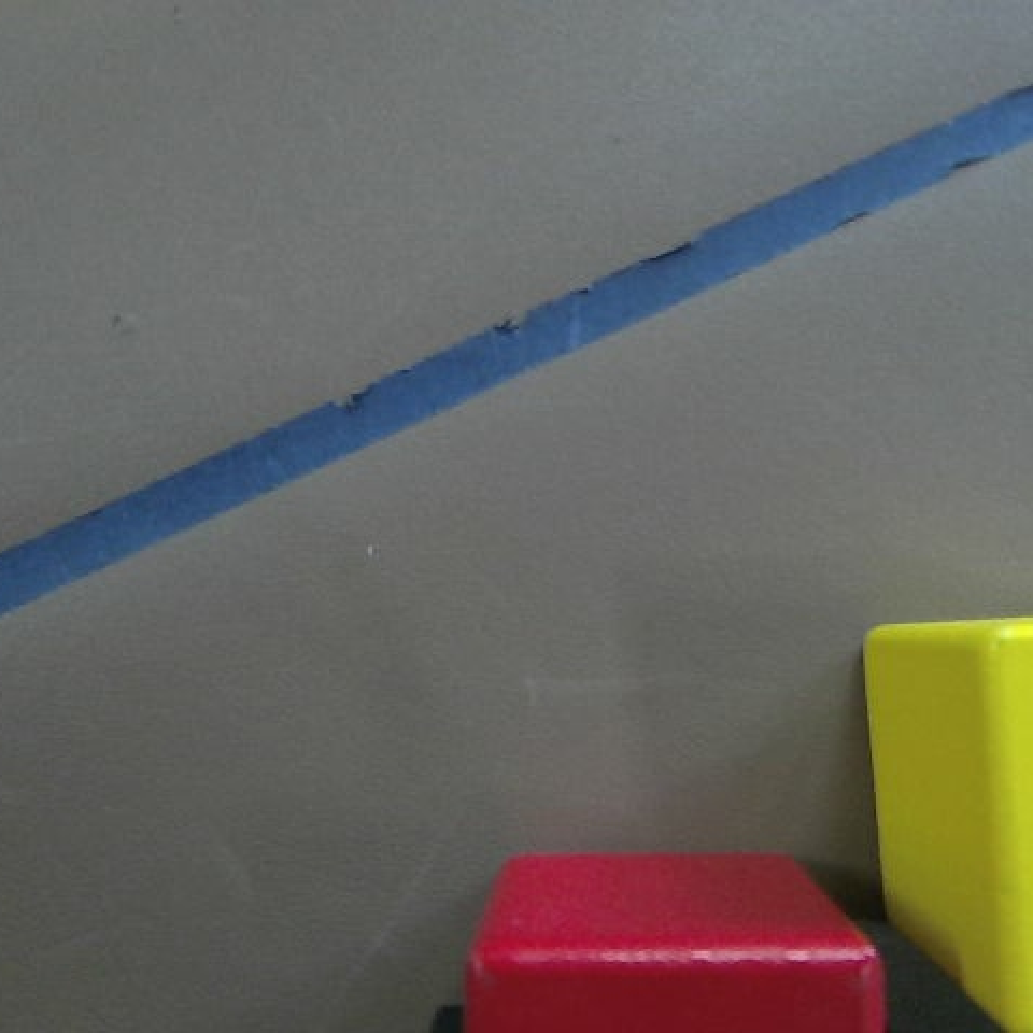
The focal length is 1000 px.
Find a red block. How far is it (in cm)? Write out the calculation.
Location: (595, 941)
Edges: (474, 943), (868, 943)
Size in the image = 868 - 474 = 394 px
Real size ≈ 4.8 cm
Distance from the camera = focal length × real size / size in the image = 1000 × 4.8 / 394 = 12.2 cm
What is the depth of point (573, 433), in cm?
17.4
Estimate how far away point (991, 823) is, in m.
0.121
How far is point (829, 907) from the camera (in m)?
0.137
